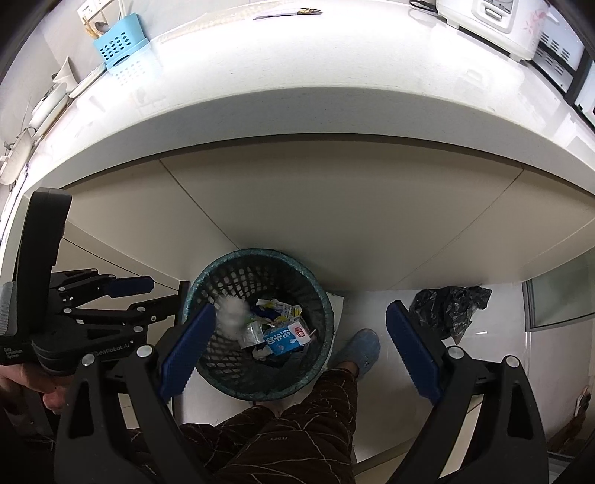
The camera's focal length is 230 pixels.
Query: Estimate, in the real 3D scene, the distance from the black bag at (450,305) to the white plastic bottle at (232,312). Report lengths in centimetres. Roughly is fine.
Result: Just about 71 cm.
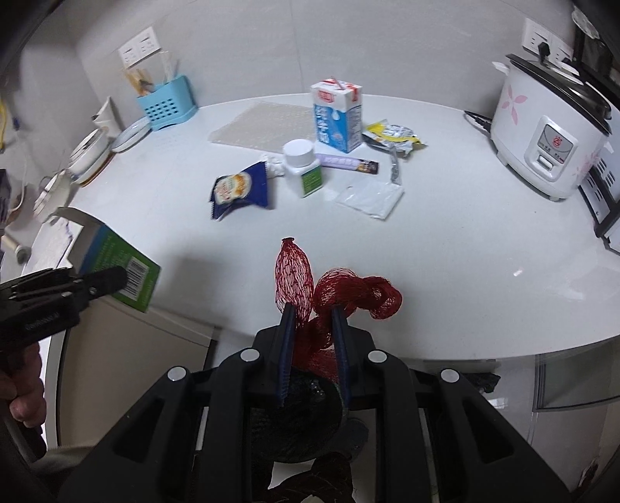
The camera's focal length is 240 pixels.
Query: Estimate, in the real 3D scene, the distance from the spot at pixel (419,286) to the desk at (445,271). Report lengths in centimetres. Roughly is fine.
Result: Just about 4 cm.
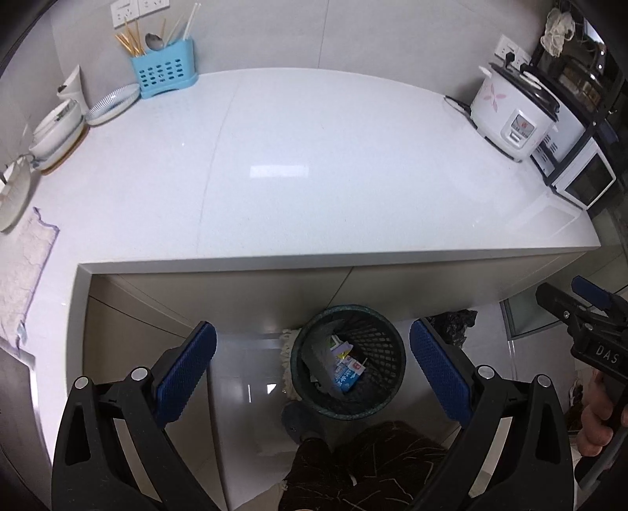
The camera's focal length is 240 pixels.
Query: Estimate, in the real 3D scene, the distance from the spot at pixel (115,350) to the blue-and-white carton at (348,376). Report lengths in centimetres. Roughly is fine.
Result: Just about 63 cm.
